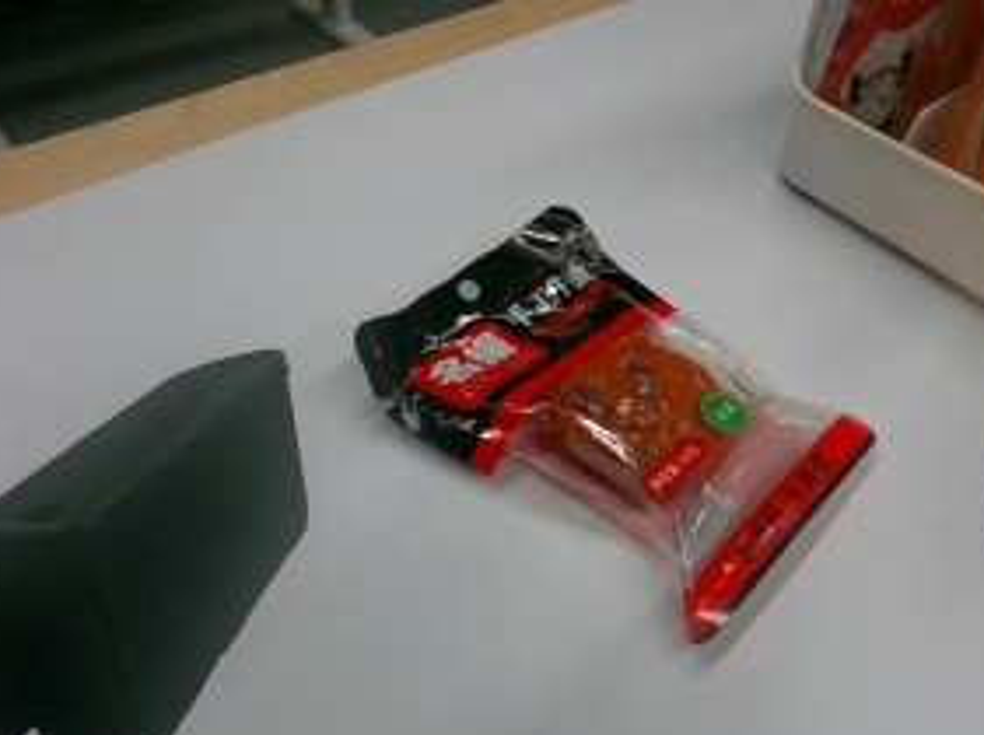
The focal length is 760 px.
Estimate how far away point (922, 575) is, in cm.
24.3
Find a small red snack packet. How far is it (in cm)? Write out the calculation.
Pixel: (544, 365)
Endpoints: (441, 285), (789, 539)
Size in the image = √((789 - 441)² + (539 - 285)²) = 431 px
Actual size ≈ 15.2 cm
Distance = focal length × actual size / size in the image = 760 × 15.2 / 431 = 26.8 cm
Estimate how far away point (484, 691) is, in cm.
20.4
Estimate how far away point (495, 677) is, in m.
0.206
